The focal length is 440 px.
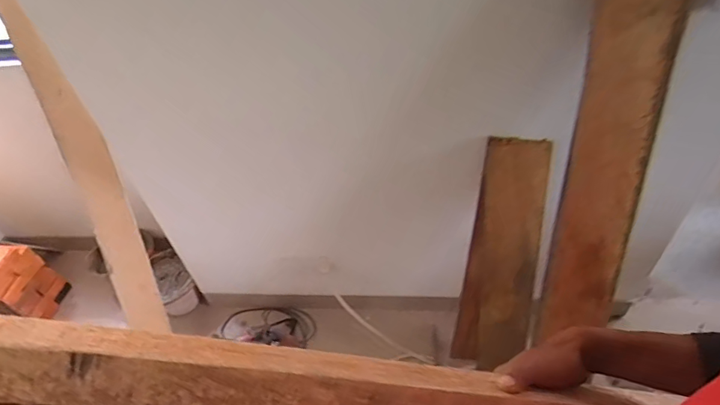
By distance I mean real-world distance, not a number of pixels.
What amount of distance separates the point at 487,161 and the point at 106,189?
1.150m

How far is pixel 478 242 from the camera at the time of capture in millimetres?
1221

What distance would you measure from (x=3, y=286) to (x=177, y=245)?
2.233 ft

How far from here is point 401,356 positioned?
58.74 inches

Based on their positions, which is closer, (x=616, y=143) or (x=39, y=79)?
(x=616, y=143)

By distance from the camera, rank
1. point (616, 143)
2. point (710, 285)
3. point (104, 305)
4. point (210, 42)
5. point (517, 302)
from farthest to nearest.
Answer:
point (104, 305)
point (710, 285)
point (517, 302)
point (210, 42)
point (616, 143)

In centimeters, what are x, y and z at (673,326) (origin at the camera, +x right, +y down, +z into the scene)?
(108.2, 42.8, 153.1)

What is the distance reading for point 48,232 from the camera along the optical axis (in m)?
1.998

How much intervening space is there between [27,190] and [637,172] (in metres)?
2.125

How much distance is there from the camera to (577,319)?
113.6 cm

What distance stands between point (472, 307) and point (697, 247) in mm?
1073

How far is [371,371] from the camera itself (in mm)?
353

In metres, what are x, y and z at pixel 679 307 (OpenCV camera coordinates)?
(1.110, 0.364, 1.540)

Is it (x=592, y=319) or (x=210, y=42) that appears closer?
(x=210, y=42)

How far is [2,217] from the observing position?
192.8 cm

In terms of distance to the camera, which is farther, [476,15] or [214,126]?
[214,126]

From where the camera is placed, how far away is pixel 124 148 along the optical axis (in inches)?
48.26

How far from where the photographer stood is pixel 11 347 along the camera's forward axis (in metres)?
0.257

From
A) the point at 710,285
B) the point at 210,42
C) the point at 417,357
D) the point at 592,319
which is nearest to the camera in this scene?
the point at 210,42

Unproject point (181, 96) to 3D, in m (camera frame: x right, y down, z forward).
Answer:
(-0.450, -0.268, 1.120)

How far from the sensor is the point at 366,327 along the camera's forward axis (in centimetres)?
151.9

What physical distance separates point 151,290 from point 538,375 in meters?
1.479

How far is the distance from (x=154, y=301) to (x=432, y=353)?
3.301 feet
